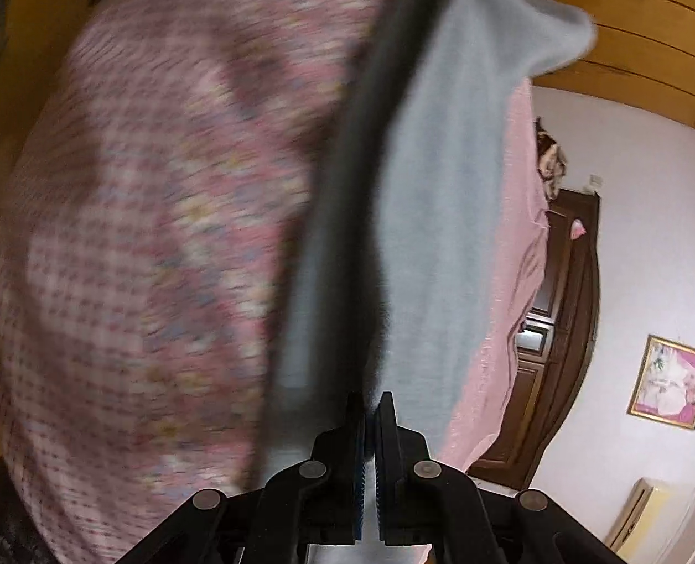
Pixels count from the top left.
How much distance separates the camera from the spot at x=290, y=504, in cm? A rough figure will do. 6 centimetres
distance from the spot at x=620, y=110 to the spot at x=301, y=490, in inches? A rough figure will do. 130 inches
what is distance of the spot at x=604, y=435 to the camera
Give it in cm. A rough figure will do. 178 centimetres
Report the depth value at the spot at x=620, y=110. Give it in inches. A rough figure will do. 74 inches
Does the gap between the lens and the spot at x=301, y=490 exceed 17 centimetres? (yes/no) no
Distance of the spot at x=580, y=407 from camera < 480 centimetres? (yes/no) yes
